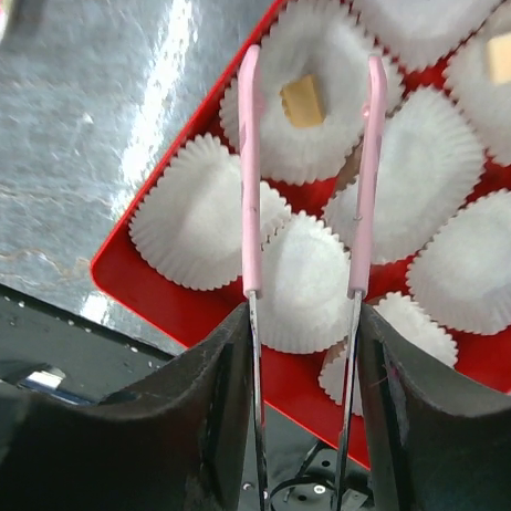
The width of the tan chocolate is 2 cm.
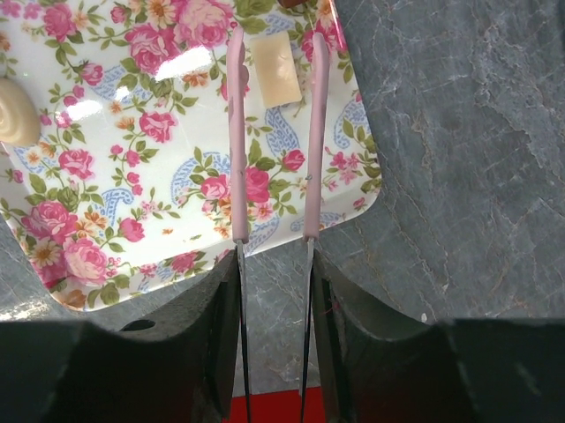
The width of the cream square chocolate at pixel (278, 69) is 2 cm.
